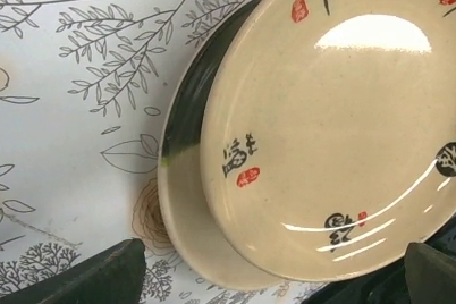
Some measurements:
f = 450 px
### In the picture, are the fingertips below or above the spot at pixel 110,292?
above

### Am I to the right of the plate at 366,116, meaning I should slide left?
nope

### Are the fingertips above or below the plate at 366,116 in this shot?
below

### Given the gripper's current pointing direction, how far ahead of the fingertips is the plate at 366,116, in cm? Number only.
7.7

